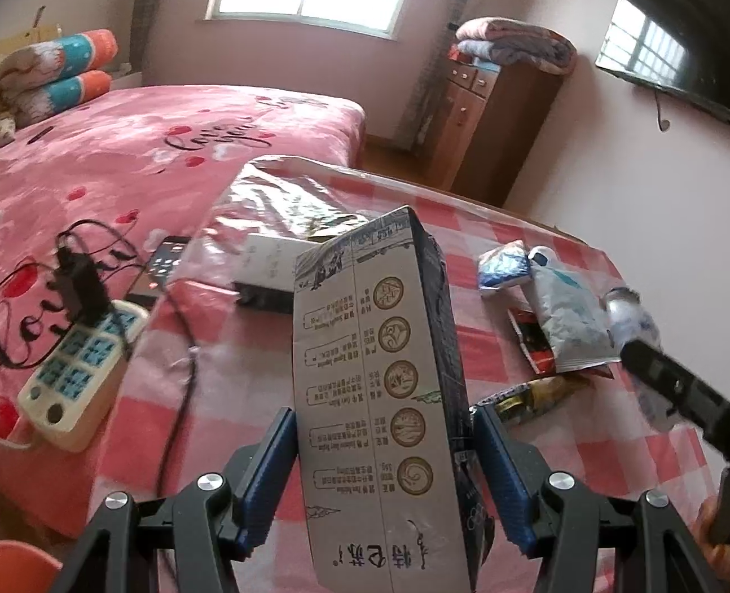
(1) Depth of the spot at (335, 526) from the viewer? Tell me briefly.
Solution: Maybe 90 millimetres.
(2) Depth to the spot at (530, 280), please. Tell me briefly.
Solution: Looks like 305 millimetres.
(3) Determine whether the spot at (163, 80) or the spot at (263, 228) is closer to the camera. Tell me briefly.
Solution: Going with the spot at (263, 228).
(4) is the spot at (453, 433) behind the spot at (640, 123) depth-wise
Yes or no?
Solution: No.
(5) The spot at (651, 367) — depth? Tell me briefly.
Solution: Around 126 millimetres.
